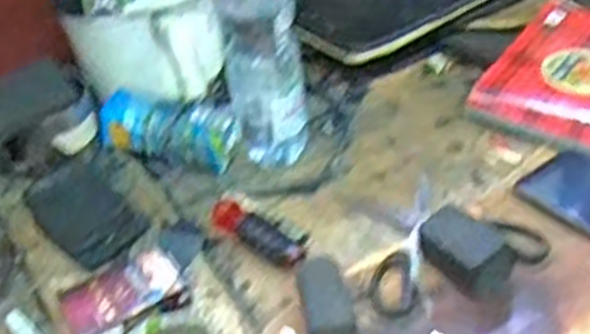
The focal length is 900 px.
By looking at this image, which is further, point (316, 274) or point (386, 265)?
point (386, 265)

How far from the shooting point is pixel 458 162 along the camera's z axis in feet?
2.775

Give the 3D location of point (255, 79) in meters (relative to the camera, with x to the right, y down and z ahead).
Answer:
(-0.035, -0.078, 0.795)

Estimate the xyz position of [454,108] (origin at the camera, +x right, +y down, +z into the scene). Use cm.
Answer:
(15.9, -5.8, 89.7)

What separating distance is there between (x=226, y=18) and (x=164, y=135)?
5.52 inches

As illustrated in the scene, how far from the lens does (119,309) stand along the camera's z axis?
69.2cm

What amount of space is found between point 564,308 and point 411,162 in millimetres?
221

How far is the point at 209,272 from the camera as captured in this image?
29.54 inches

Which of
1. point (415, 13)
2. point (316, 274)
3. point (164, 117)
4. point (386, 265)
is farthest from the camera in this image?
point (415, 13)

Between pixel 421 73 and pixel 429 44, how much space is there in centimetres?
3.3

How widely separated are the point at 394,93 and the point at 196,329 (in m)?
0.344

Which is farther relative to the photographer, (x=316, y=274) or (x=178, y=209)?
(x=178, y=209)

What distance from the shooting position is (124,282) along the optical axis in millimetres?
712

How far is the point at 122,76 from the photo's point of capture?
2.961 ft

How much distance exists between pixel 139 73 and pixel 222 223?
0.195 meters

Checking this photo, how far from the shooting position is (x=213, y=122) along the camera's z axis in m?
0.837

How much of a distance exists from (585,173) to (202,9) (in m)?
0.394

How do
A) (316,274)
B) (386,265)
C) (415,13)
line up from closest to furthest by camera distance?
(316,274)
(386,265)
(415,13)

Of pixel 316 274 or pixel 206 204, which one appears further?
pixel 206 204

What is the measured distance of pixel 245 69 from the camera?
0.792 metres

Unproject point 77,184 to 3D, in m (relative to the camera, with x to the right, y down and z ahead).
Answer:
(-0.195, 0.016, 0.806)

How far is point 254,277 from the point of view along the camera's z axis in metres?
0.758

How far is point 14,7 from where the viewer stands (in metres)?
0.966
